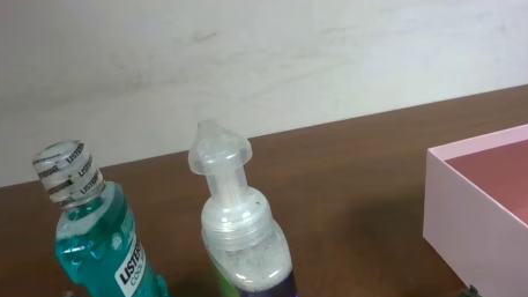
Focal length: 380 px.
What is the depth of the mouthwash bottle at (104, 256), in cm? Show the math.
Real size ~ 4.6 cm
Endpoints: (68, 273), (137, 241)
Apparent size = sqrt((137 - 68)**2 + (273 - 241)**2) = 76 px
Distance from the camera = focal length * real size / apparent size = 380 * 4.6 / 76 = 23.0 cm
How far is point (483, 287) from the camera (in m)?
0.276
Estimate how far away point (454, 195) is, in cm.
28.9
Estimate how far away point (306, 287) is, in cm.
33.3
